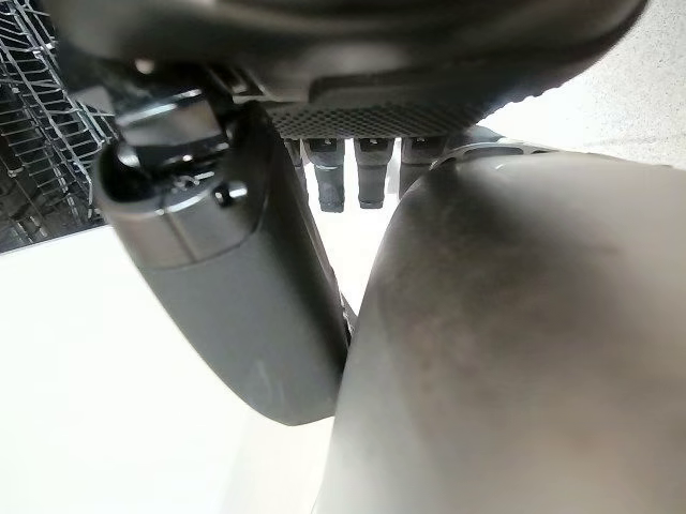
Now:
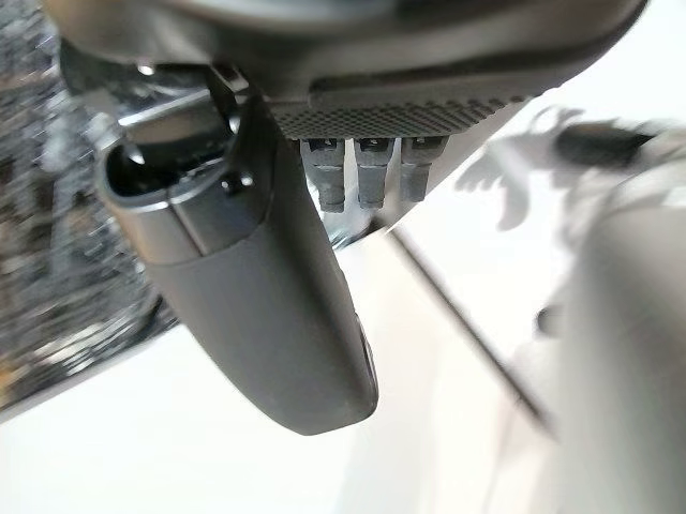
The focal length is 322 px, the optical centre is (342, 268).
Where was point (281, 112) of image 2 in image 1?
on the gripper
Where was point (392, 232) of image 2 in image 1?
hidden
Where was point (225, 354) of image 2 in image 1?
on the gripper
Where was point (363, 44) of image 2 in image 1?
on the gripper
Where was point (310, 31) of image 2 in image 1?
on the gripper
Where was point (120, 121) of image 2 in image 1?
on the gripper
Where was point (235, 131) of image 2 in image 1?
on the gripper
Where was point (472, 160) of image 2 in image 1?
hidden
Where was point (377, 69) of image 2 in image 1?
on the gripper
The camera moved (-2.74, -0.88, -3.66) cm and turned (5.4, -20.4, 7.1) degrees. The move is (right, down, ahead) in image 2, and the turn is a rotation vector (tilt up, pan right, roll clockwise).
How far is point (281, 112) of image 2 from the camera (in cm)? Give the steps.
In image 1: it moves with the camera, so can't triangulate
Depth by eye: about 6.2 cm
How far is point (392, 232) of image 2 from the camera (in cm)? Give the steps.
In image 1: hidden, so can't triangulate
Depth by eye: about 79.5 cm
